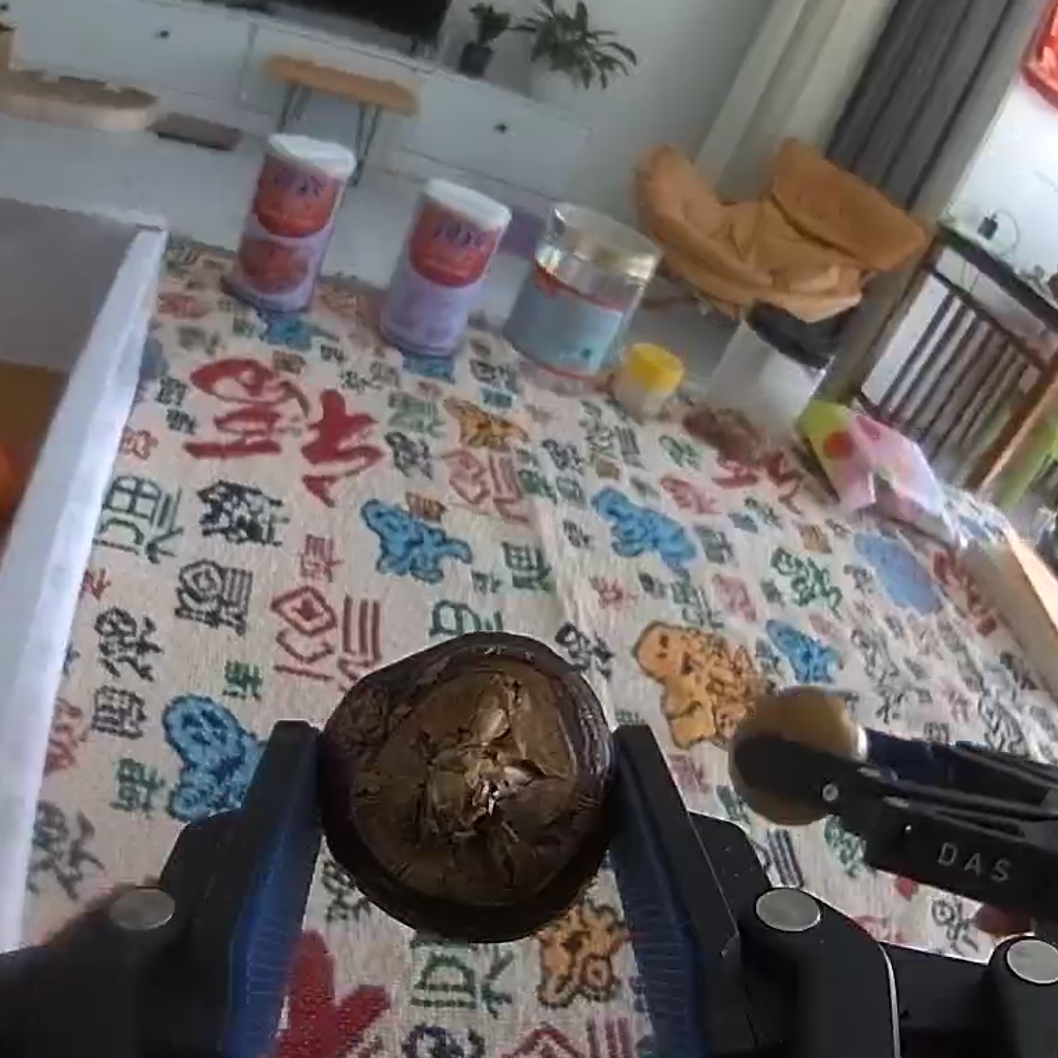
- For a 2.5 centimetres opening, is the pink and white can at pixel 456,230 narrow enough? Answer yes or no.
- No.
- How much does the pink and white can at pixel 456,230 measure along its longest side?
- 12.7 centimetres.
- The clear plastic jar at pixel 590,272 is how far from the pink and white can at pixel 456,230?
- 10.9 centimetres.
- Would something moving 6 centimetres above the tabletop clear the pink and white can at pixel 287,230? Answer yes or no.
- No.
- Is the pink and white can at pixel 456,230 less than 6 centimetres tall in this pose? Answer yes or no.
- No.
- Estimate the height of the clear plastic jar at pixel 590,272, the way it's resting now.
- 12.3 centimetres.
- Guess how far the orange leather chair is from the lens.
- 224.6 centimetres.
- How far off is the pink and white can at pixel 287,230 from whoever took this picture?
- 56.3 centimetres.
